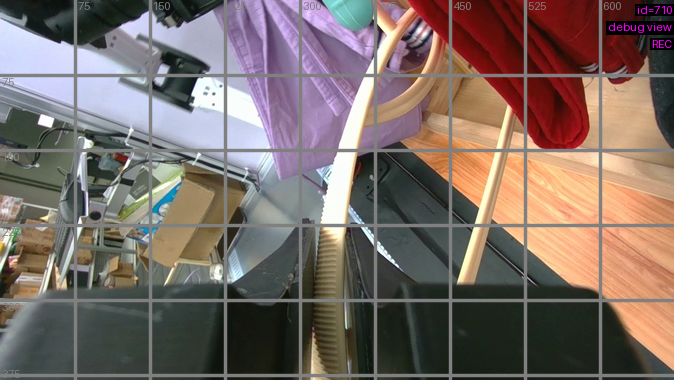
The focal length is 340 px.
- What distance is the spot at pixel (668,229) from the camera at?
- About 329 mm.
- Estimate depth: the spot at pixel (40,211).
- About 4138 mm.
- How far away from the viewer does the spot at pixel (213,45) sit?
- About 752 mm.
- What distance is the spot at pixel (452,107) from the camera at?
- About 547 mm.
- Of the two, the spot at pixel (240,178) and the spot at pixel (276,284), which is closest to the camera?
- The spot at pixel (276,284).
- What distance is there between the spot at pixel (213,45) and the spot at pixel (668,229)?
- About 813 mm.
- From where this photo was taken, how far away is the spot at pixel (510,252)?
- About 430 mm.
